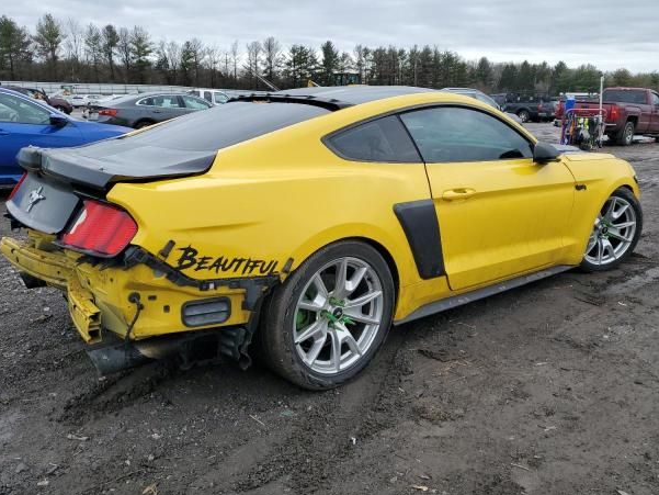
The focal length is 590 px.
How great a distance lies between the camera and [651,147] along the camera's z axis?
59.7 ft

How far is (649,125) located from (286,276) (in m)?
19.6

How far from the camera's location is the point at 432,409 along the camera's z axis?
9.21 ft

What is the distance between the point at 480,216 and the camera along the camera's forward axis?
3496 mm

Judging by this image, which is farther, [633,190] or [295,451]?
[633,190]

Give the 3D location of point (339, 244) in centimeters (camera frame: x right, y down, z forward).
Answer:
(5, -2, 282)

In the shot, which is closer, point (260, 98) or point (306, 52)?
point (260, 98)

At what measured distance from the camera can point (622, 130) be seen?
17744mm

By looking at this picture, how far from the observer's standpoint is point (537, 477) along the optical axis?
234 cm

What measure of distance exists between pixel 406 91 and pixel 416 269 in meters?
1.15

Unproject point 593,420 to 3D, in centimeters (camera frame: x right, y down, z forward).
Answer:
(122, 80, 274)

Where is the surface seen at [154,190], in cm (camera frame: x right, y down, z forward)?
(-70, -23, 236)

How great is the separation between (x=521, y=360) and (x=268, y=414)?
149 centimetres

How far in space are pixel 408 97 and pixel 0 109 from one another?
6236 millimetres

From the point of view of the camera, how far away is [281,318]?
8.80 feet

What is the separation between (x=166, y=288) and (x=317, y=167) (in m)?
0.95

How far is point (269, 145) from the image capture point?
2805mm

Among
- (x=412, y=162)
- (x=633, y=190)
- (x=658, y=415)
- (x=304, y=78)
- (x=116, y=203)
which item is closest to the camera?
(x=116, y=203)

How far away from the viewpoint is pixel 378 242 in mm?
2995

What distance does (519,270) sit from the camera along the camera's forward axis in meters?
3.93

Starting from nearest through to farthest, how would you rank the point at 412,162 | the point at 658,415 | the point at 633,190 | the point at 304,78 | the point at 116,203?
1. the point at 116,203
2. the point at 658,415
3. the point at 412,162
4. the point at 633,190
5. the point at 304,78

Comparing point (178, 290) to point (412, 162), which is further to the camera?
point (412, 162)

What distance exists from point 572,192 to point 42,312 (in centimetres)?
376
